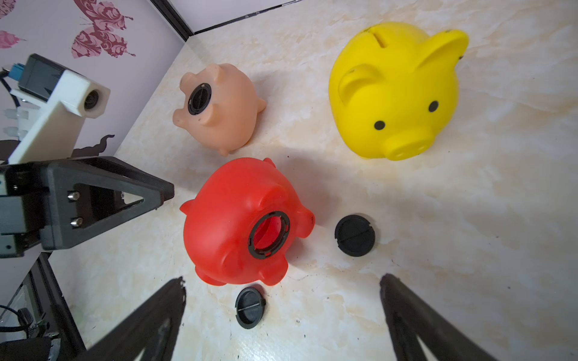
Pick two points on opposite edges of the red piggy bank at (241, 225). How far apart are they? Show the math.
True size ≈ 11.0 cm
Edge pixels: (205, 183), (284, 276)
Size in the image = √((284 - 205)² + (276 - 183)²) = 122 px
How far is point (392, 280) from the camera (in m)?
0.088
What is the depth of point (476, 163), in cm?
18.5
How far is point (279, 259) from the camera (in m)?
0.189
